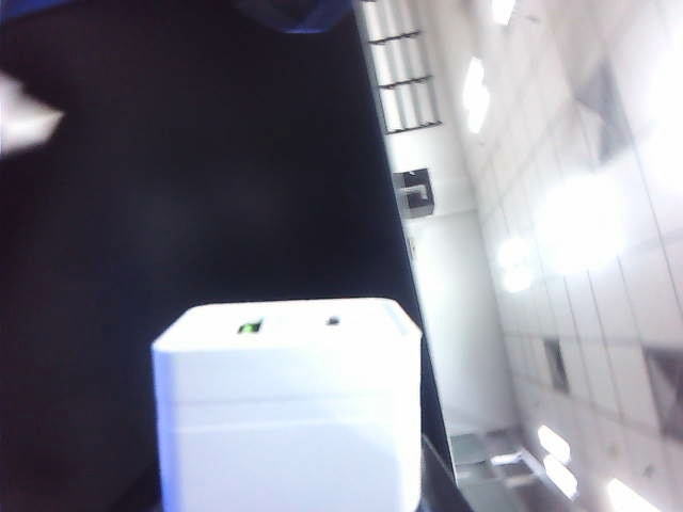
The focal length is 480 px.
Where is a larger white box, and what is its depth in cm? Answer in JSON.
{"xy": [292, 416], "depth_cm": 8.0}
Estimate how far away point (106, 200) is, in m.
0.386
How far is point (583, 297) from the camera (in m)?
3.384
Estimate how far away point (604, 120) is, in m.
2.898
